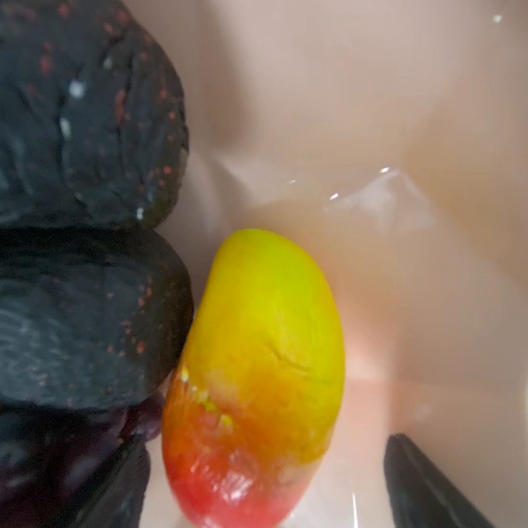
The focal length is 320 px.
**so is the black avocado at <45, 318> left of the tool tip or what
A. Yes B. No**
A

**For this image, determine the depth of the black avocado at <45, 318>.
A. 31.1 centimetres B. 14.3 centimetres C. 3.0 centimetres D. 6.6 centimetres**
D

